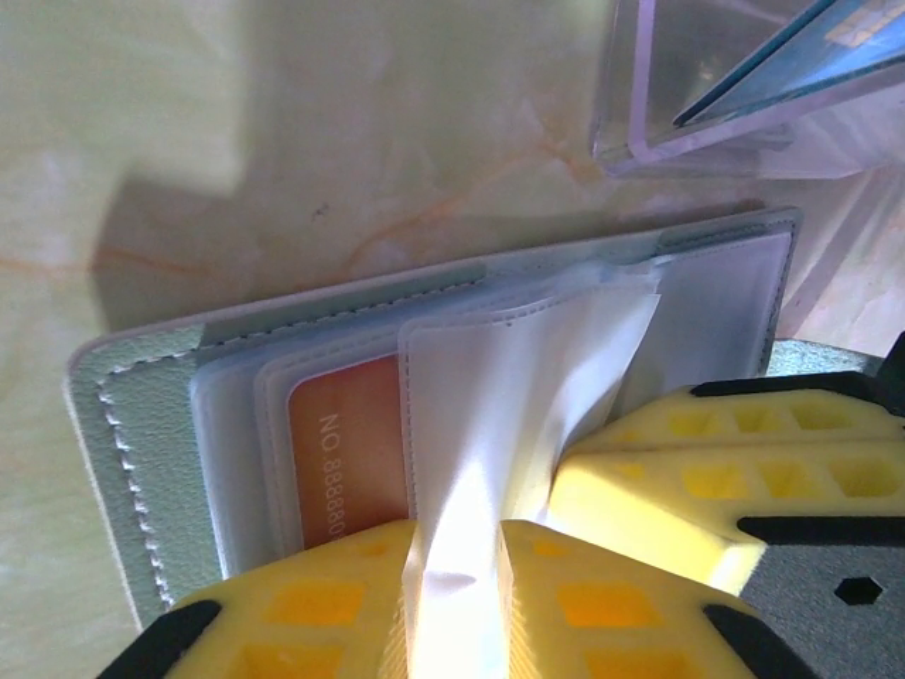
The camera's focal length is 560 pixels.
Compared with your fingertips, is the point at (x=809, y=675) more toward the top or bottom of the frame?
bottom
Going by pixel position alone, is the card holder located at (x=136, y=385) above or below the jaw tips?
above
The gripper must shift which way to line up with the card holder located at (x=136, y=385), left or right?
left
